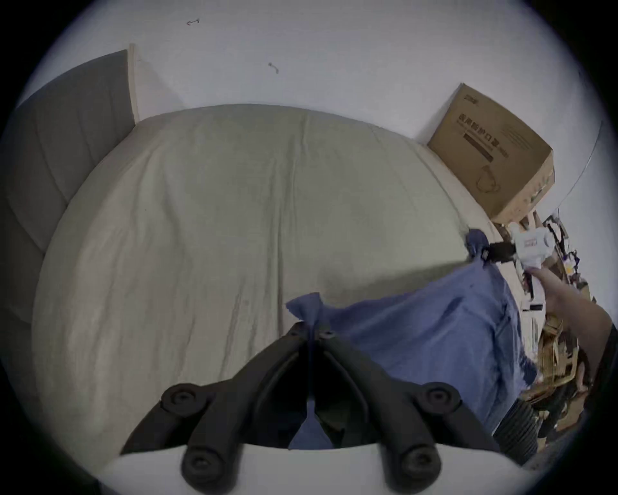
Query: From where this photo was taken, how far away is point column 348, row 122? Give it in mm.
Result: About 639 mm from the camera.
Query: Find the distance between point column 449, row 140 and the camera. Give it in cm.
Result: It's 69.5 cm away.
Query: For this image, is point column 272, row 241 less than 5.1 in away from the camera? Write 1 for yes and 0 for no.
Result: 0
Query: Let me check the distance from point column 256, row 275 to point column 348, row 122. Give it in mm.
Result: Roughly 737 mm.
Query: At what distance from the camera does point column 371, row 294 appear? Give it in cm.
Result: Approximately 23.5 cm.
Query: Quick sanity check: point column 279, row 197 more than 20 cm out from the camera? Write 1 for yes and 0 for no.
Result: 1
